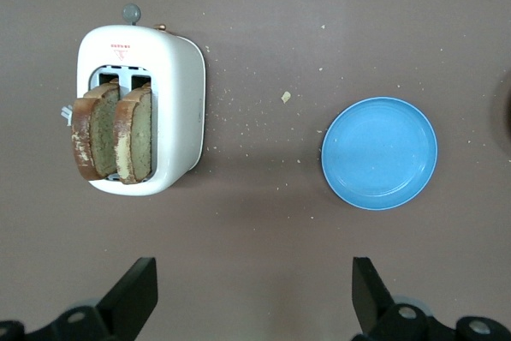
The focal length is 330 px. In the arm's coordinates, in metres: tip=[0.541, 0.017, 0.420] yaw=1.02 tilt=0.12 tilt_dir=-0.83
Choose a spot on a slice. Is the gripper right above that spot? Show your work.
Slice: at (94, 110)
Spot straight below the gripper: (278, 125)
Gap right in the picture ≈ -0.197 m
Gap up in the picture ≈ 0.056 m
Picture right, in the arm's axes = (cos(yaw), sin(yaw)) = (cos(1.02), sin(1.02)) = (0.523, 0.852)
Picture up, in the arm's axes = (-sin(yaw), cos(yaw)) = (-0.852, 0.523)
Move = gap right * picture right + gap up * picture up = -0.197 * (0.523, 0.852) + 0.056 * (-0.852, 0.523) = (-0.151, -0.139) m
Target = tip + move = (0.541, 0.017) + (-0.151, -0.139) = (0.390, -0.122) m
Length of the move = sqrt((-0.151)^2 + (-0.139)^2) = 0.205 m
Lined up (within 0.02 m)? 0.205 >= 0.02, so no
